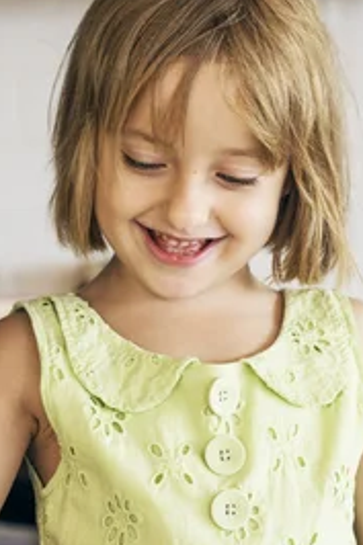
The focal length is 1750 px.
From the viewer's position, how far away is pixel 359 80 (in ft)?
11.7

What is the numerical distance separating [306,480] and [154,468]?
0.14 meters

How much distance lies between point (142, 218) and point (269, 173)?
4.9 inches

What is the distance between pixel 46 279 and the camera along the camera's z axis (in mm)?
3610

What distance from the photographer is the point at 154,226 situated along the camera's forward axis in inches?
60.6

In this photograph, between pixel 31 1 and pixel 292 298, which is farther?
pixel 31 1

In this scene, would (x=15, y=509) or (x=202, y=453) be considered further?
(x=15, y=509)

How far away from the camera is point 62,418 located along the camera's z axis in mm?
1612

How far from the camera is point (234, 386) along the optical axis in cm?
162

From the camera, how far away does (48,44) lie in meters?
3.52

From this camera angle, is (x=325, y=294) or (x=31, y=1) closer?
(x=325, y=294)

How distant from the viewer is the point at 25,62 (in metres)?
3.56

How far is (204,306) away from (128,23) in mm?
293

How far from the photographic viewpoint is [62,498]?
1631mm

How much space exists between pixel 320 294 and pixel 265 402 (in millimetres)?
169

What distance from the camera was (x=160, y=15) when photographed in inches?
61.3

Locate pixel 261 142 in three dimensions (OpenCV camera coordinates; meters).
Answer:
(0.07, -0.11, 1.54)

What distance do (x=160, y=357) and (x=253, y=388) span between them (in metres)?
0.09

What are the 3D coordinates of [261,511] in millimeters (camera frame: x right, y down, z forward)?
(73, 216, 1576)

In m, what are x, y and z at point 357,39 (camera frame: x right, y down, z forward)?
(0.35, -0.47, 3.55)

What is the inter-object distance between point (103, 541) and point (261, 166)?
14.7 inches
